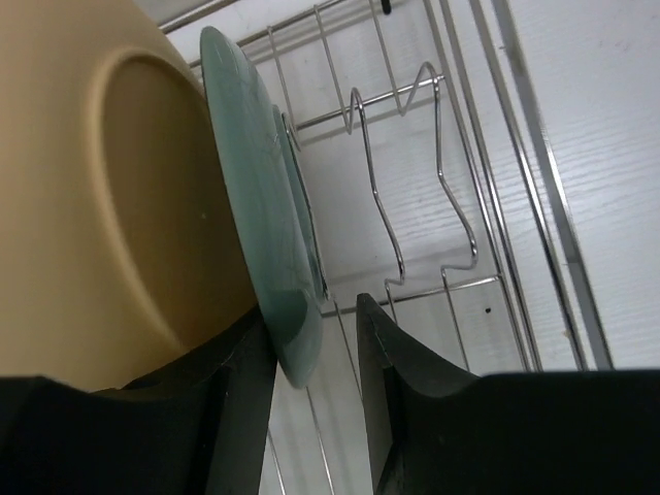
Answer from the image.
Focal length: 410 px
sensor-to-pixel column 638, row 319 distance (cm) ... 20.7
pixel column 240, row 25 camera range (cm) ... 26.0
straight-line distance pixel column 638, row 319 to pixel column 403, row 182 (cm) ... 14.1
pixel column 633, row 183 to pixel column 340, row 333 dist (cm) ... 17.7
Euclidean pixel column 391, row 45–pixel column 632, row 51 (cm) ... 12.4
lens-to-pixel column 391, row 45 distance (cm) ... 23.7
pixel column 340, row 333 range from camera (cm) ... 24.9
